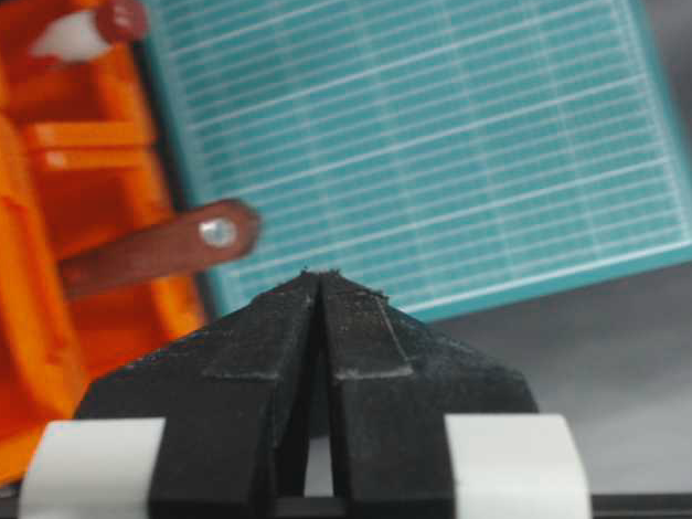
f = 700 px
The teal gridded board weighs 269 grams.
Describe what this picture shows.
A black gripper with white patches reaches over a dark surface where a teal board with pale grid lines lies beside an orange container, with a brown strip-like piece sticking out over the board.

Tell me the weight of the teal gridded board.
269 grams

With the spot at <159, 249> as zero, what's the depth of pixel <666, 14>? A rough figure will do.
Behind the spot at <159, 249>, at a greater camera distance, sits pixel <666, 14>, by 0.14 m.

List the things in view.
In view are a teal gridded board, an orange container, a brown piece with a round metal fastener, a blurry white and red object, and a black and white gripper.

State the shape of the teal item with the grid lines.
It is a flat rectangle.

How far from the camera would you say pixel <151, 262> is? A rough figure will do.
The camera sees pixel <151, 262> at a depth of 0.29 m.

